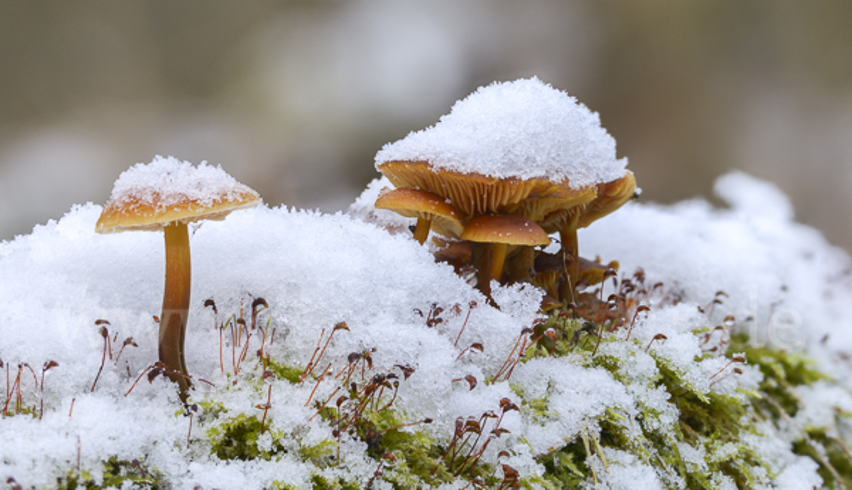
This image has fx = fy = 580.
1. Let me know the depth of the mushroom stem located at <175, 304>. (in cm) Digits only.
8.6
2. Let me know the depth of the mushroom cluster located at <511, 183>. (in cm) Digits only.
9.8
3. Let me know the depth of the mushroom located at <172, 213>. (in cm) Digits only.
7.5
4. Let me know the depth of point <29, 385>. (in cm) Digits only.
7.8
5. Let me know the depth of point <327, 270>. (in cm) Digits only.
9.5
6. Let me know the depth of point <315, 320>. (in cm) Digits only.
9.1
